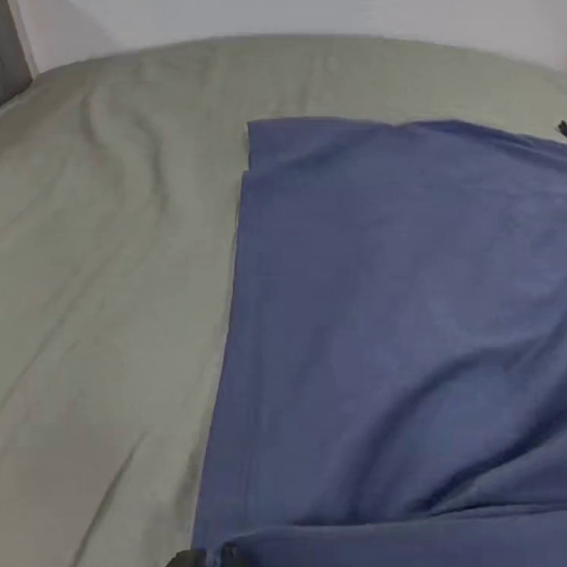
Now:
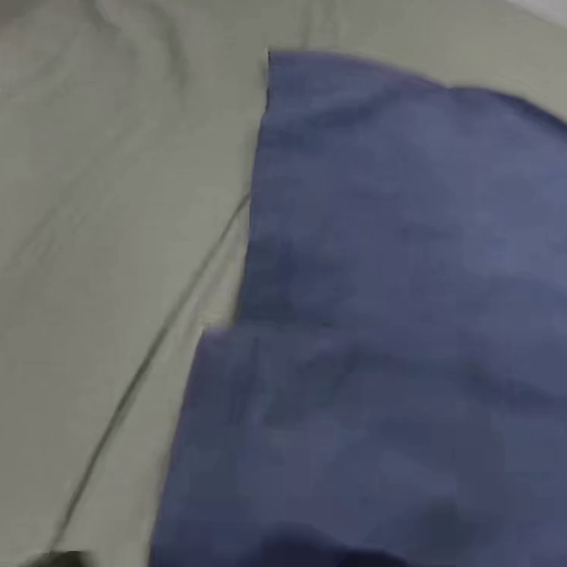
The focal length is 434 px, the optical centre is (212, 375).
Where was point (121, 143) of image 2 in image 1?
[111, 264]
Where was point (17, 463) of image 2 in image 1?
[26, 547]
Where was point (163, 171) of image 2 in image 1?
[146, 289]
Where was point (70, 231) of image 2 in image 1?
[68, 349]
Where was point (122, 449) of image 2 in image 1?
[110, 535]
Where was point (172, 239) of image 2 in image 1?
[152, 352]
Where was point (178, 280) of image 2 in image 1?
[157, 389]
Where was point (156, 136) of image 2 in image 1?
[140, 255]
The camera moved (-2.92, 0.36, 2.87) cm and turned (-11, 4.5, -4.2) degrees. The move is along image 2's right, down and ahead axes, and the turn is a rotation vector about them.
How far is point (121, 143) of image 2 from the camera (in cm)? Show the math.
In image 1: (111, 264)
Lens distortion: too large to triangulate
Estimated depth ~ 23.2 cm
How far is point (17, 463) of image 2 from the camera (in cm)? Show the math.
In image 1: (26, 547)
Lens distortion: too large to triangulate
Estimated depth ~ 14.9 cm
